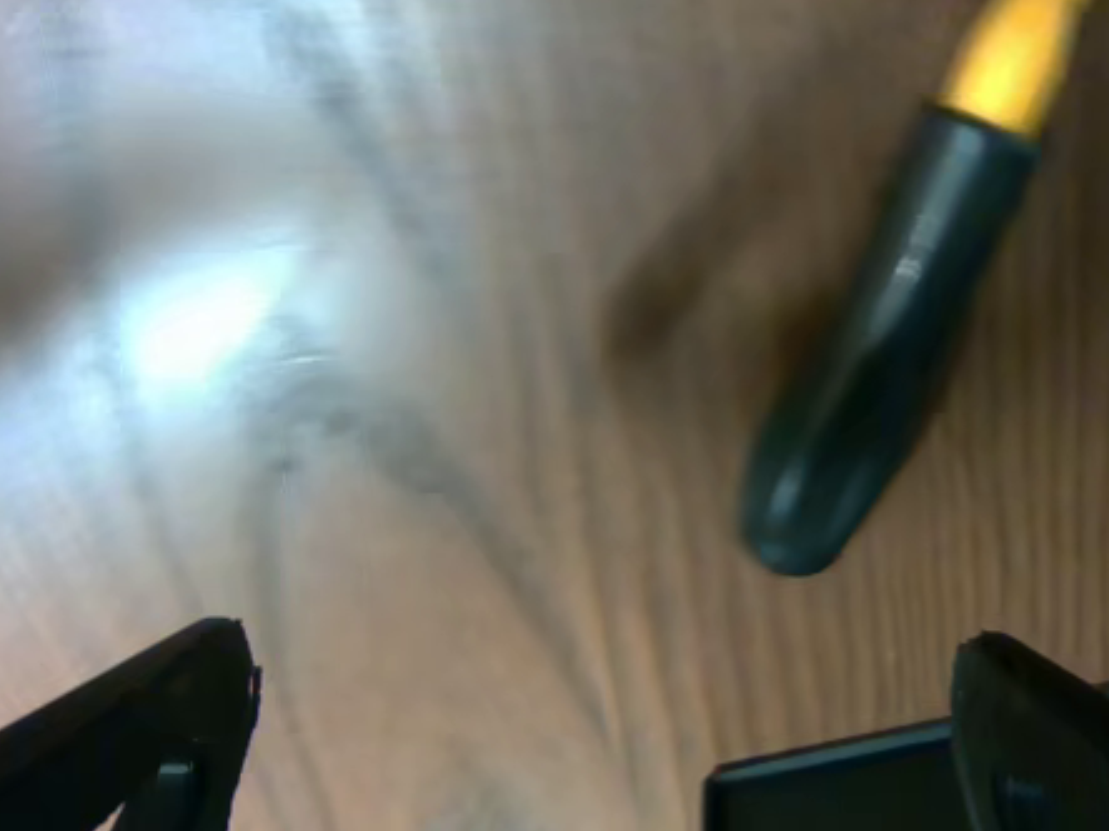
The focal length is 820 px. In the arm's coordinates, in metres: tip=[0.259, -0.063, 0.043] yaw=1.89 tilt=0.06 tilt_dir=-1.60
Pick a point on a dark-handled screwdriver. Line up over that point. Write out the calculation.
Dark-handled screwdriver: pixel (842, 424)
Going straight down, the gripper lands at: (619, 444)
Gap right in the picture ~ 0.033 m
Gap up in the picture ~ 0.014 m
Picture right, in the arm's axes = (cos(yaw), sin(yaw)) = (cos(1.89), sin(1.89)) = (-0.314, 0.949)
Picture up, in the arm's axes = (-sin(yaw), cos(yaw)) = (-0.949, -0.314)
Move = gap right * picture right + gap up * picture up = 0.033 * (-0.314, 0.949) + 0.014 * (-0.949, -0.314) = (-0.024, 0.027) m
New position = tip + move = (0.259, -0.063) + (-0.024, 0.027) = (0.235, -0.036) m
Length of the move = sqrt((-0.024)**2 + 0.027**2) = 0.036 m
Lined up before the move (within 0.02 m)? 0.036 >= 0.02, so no
